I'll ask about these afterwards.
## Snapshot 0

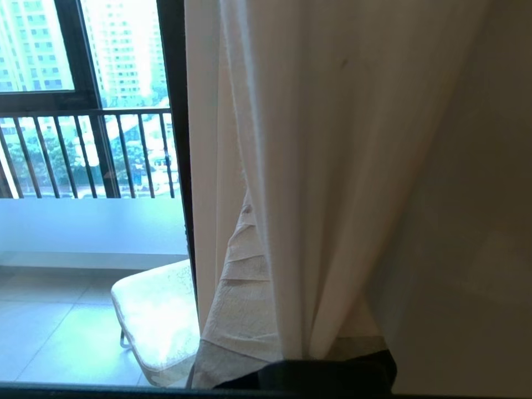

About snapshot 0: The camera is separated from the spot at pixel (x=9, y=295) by 199 cm.
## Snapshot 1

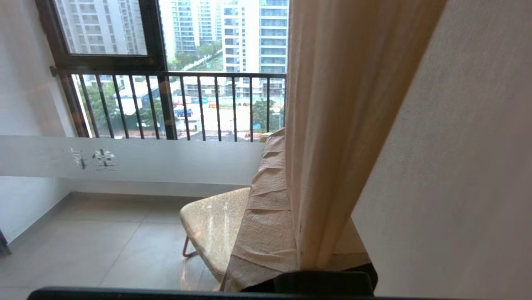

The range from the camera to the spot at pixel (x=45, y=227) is 185 cm.
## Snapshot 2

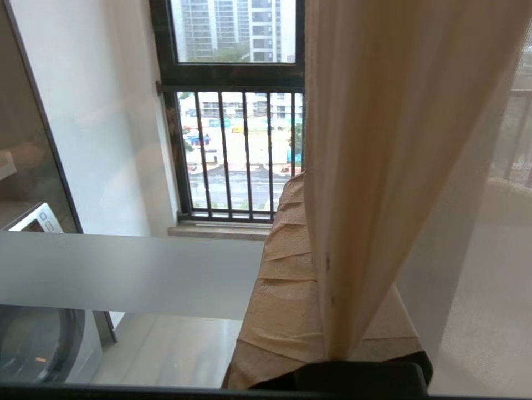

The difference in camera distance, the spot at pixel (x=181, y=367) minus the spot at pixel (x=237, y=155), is -30 cm.
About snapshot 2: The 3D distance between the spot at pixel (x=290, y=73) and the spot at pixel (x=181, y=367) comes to 134 cm.
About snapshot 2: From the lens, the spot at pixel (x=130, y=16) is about 149 cm away.
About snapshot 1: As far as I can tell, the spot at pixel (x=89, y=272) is 155 cm from the camera.
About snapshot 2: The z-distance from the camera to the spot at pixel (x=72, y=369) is 132 cm.
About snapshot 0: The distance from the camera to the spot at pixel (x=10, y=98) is 179 cm.
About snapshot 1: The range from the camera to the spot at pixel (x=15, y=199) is 166 cm.
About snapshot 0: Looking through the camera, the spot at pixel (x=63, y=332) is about 173 cm away.
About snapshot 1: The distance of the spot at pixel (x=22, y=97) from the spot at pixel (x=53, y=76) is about 23 cm.
